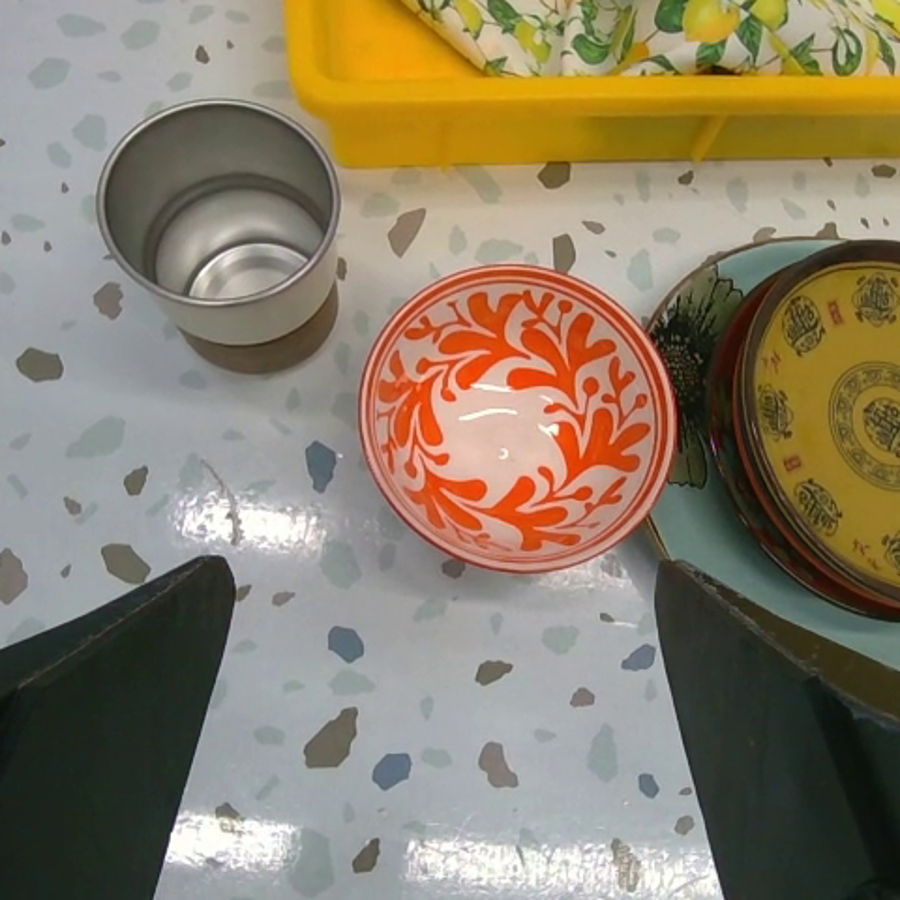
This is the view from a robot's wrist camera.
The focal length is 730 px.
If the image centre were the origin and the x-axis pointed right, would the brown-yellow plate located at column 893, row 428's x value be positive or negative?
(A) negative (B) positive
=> B
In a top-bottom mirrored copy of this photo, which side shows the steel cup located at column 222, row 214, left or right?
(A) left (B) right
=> A
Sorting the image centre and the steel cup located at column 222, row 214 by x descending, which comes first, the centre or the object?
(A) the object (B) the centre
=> B
